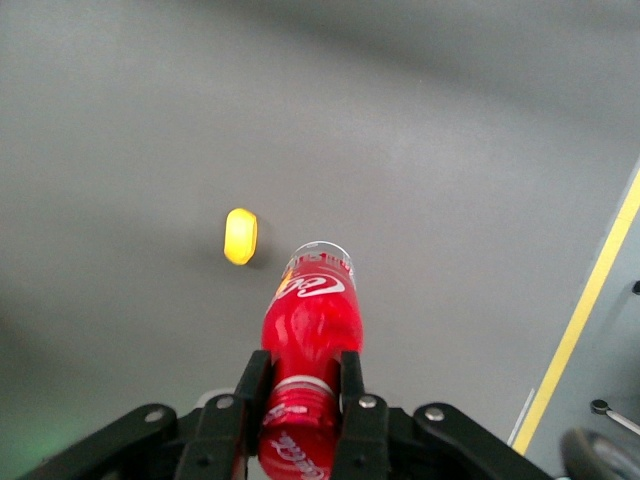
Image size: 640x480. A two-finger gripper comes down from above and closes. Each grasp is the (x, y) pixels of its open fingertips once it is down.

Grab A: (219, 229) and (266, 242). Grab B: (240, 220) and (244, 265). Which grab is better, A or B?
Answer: A

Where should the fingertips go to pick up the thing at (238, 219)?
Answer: [[223, 232], [263, 238]]

